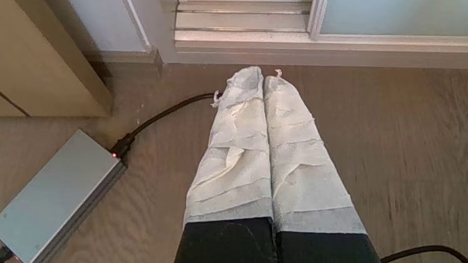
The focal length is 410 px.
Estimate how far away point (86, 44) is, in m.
0.73
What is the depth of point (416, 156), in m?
0.72
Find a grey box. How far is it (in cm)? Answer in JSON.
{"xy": [34, 224], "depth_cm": 65.2}
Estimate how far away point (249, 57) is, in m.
0.80
